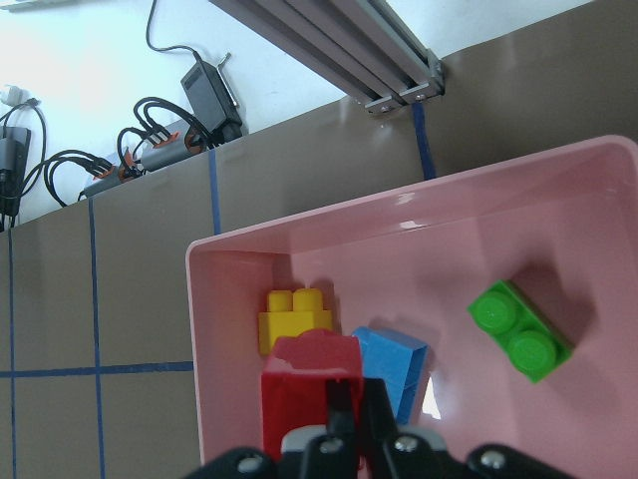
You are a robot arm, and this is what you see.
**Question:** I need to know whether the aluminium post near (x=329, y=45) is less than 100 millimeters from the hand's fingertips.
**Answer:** nope

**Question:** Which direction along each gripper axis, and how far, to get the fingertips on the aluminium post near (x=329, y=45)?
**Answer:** left 8 millimeters, then up 168 millimeters, then forward 154 millimeters

